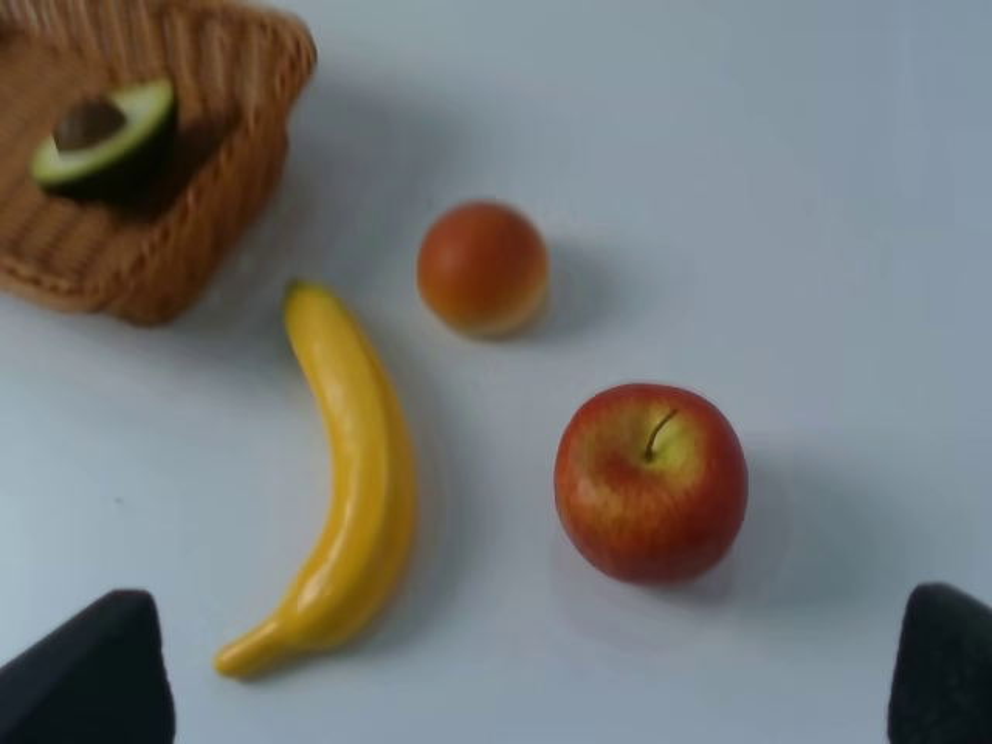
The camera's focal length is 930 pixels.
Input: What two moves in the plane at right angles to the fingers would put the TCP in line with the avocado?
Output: 20 centimetres to the left and 1 centimetre up
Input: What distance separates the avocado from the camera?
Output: 47 centimetres
